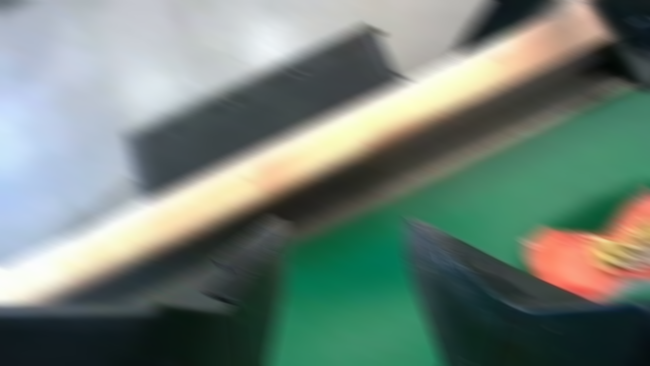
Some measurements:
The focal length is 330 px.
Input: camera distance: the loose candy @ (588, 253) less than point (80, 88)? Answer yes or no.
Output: Yes
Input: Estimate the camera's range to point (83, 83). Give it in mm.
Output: Approximately 1096mm
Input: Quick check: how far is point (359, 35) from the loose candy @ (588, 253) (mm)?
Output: Approximately 476mm
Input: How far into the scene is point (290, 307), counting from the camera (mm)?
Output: Approximately 160mm
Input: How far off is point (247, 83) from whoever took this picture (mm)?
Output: Approximately 543mm
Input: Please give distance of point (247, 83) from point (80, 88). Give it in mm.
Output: Approximately 892mm
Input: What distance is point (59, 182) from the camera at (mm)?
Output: Approximately 1072mm
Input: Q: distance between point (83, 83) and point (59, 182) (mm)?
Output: Approximately 337mm
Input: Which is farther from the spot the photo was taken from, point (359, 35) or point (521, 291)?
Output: Point (359, 35)
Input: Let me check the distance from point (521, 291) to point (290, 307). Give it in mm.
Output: Approximately 119mm
